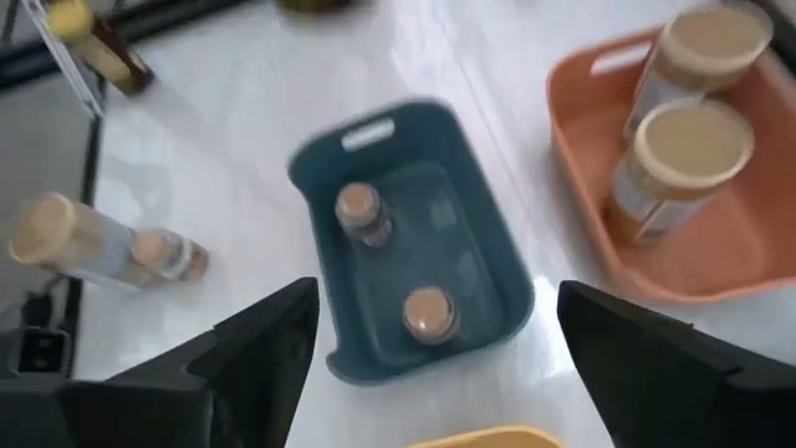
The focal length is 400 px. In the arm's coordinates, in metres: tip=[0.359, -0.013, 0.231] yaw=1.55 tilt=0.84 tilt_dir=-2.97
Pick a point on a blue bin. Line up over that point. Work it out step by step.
Blue bin: pixel (484, 299)
Going straight down, the gripper lands at: (477, 380)
Error right in the picture ~ 0.011 m
Error up in the picture ~ 0.062 m
Picture right, in the arm's axes = (cos(yaw), sin(yaw)) = (cos(1.55), sin(1.55)) = (0.021, 1.000)
Picture up, in the arm's axes = (-sin(yaw), cos(yaw)) = (-1.000, 0.021)
Move = error right * picture right + error up * picture up = 0.011 * (0.021, 1.000) + 0.062 * (-1.000, 0.021) = (-0.062, 0.012) m
Target = tip + move = (0.359, -0.013) + (-0.062, 0.012) = (0.297, -0.001) m
Distance to move = sqrt((-0.062)**2 + 0.012**2) = 0.063 m
Lined up to begin with (within 0.02 m)? 0.063 >= 0.02, so no
